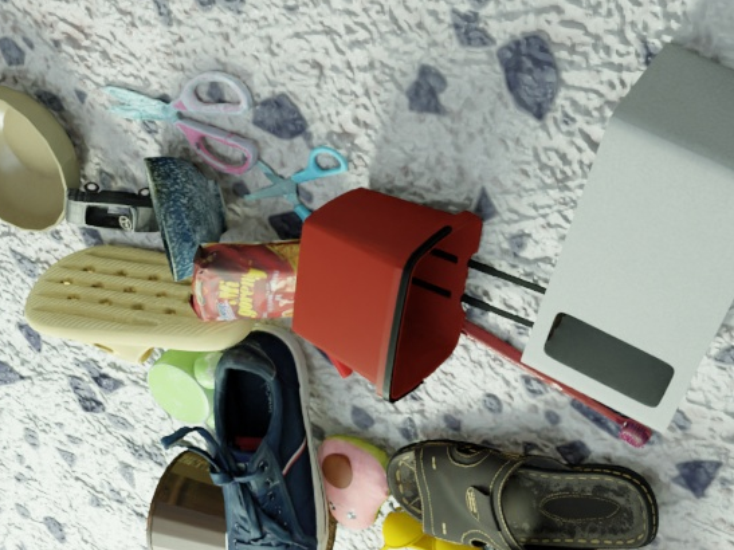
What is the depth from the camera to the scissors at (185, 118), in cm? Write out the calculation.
Opposite edges: (105, 86), (251, 169)
Real span across the view ≈ 14.7 cm
Span in pixels = √((251 - 105)² + (169 - 86)²) = 168 px
Focal length ≈ 1230 px
Distance = focal length × real span / span in pixels = 1230 × 14.7 / 168 = 107.6 cm
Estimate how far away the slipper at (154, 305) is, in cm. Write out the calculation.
Opposite edges: (41, 274), (244, 338)
Real span across the view ≈ 20.8 cm
Span in pixels = √((244 - 41)² + (338 - 274)²) = 213 px
Distance = focal length × real span / span in pixels = 1230 × 20.8 / 213 = 120.1 cm
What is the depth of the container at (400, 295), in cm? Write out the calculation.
Opposite edges: (425, 205), (382, 398)
Real span across the view ≈ 15.9 cm
Span in pixels = √((425 - 382)² + (398 - 205)²) = 198 px
Distance = focal length × real span / span in pixels = 1230 × 15.9 / 198 = 98.8 cm
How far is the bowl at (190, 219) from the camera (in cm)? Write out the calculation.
Opposite edges: (163, 157), (186, 280)
Real span across the view ≈ 11.2 cm
Span in pixels = √((186 - 163)² + (280 - 157)²) = 125 px
Distance = focal length × real span / span in pixels = 1230 × 11.2 / 125 = 110.2 cm
